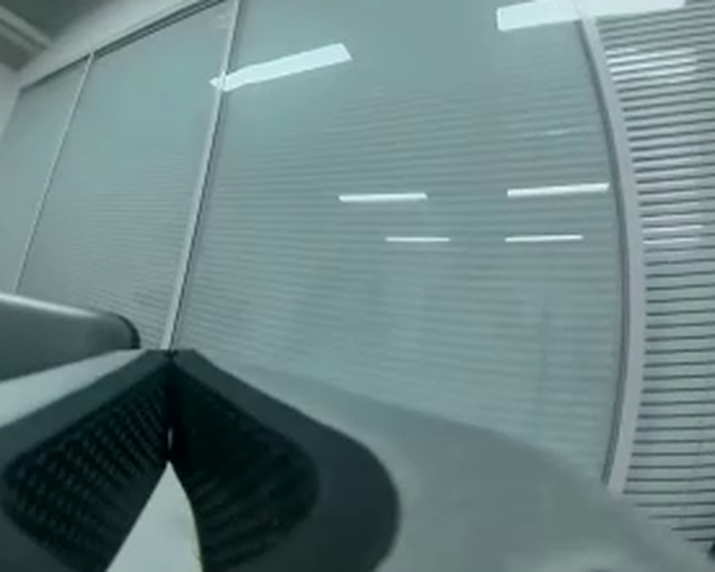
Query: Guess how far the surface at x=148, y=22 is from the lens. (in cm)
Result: Approximately 141.4 cm
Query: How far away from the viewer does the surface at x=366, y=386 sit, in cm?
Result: Approximately 95.3 cm
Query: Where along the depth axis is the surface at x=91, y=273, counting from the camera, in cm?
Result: Approximately 128.6 cm
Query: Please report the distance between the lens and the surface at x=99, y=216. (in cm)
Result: Approximately 133.1 cm
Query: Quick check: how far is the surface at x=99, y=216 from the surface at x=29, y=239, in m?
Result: Approximately 0.593 m
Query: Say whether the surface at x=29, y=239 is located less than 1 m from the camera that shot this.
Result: Nope
